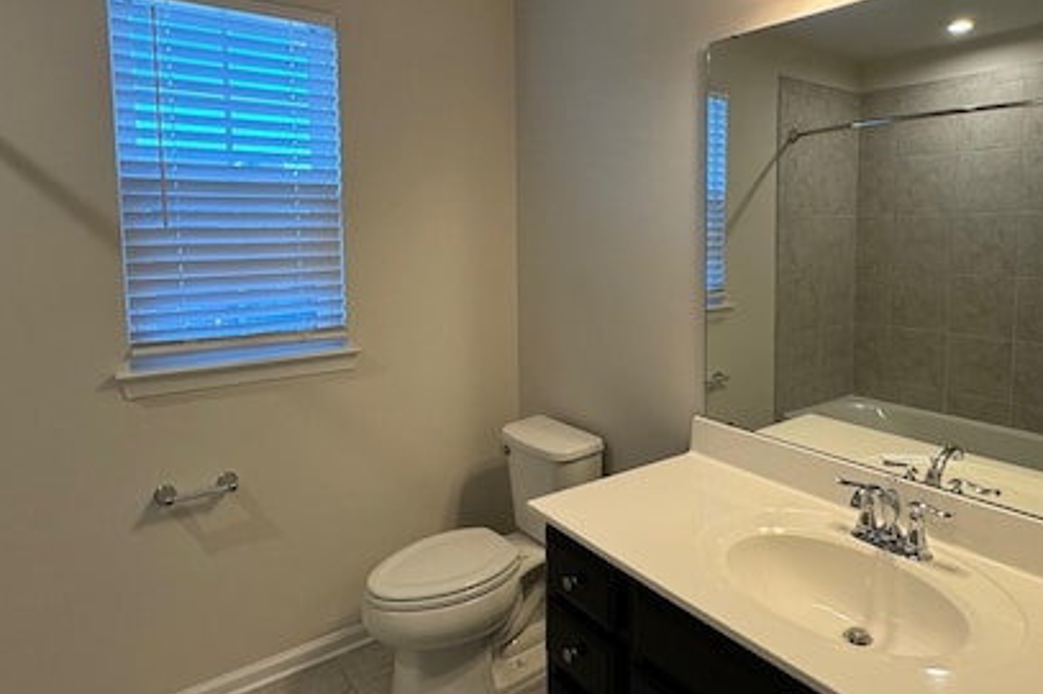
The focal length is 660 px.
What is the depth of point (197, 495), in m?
1.91
